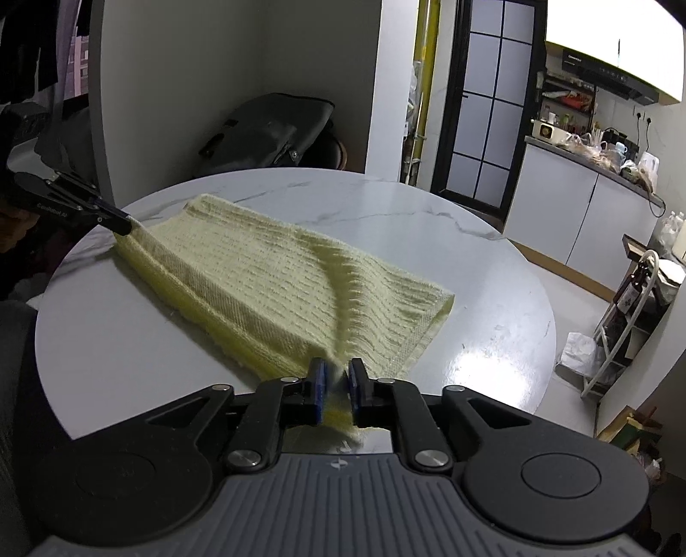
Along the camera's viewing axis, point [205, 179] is 19.8 in out.
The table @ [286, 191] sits 18.3 in from the camera.
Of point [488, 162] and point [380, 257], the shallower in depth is point [380, 257].
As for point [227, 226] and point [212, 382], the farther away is point [227, 226].
